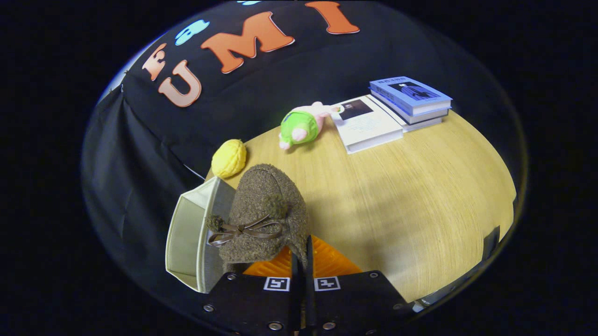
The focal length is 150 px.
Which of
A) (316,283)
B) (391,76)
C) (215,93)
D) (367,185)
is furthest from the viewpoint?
(215,93)

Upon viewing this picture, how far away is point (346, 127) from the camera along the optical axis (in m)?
0.41

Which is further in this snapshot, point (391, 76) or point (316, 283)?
point (391, 76)

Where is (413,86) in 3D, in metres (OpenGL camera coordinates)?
(0.349, 0.321, -0.311)

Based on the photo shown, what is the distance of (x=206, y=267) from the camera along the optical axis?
149 mm

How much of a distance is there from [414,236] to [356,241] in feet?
0.36

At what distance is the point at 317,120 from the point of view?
0.43 m

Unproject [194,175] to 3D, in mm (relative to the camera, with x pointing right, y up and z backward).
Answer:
(-807, -13, -918)

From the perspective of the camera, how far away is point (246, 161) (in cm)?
60.0

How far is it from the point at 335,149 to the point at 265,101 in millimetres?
459

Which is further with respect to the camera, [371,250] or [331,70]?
[331,70]

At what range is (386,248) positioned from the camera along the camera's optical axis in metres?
0.21

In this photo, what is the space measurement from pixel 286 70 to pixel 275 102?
7.30 inches

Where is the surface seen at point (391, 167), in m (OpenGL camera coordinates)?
(0.196, 0.018, -0.306)

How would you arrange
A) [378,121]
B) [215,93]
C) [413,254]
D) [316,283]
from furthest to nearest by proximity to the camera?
[215,93], [378,121], [413,254], [316,283]

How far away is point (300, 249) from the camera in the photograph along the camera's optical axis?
10.6 cm

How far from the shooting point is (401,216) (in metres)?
0.23

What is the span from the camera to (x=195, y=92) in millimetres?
531

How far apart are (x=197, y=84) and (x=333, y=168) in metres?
0.80

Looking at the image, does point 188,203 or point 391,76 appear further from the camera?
point 391,76

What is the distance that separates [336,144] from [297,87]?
391mm

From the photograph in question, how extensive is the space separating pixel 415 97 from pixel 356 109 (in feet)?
0.71

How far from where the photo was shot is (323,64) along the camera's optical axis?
485 millimetres
